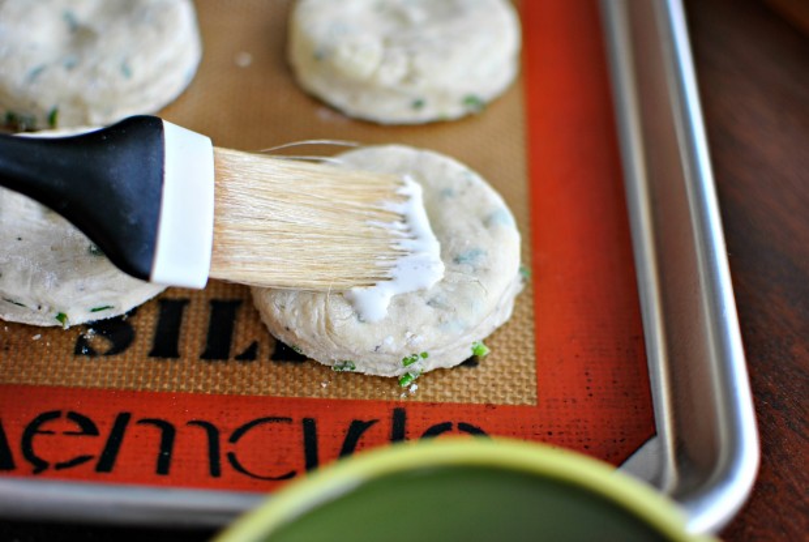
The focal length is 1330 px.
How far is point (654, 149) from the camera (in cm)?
37.5
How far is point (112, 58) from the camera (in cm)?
37.2
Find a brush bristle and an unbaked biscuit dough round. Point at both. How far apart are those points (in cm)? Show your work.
Brush bristle: at (302, 222), depth ≈ 32.3 cm
Unbaked biscuit dough round: at (423, 310), depth ≈ 32.8 cm
Offset in the image plane ≈ 3.7 cm
Depth offset = 32.8 − 32.3 = 0.5 cm
Distance = √(offset in the image plane² + depth offset²) = √(3.7² + 0.5²) = 3.7 cm
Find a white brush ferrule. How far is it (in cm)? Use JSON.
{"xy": [185, 210], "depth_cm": 30.1}
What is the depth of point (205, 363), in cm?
33.6
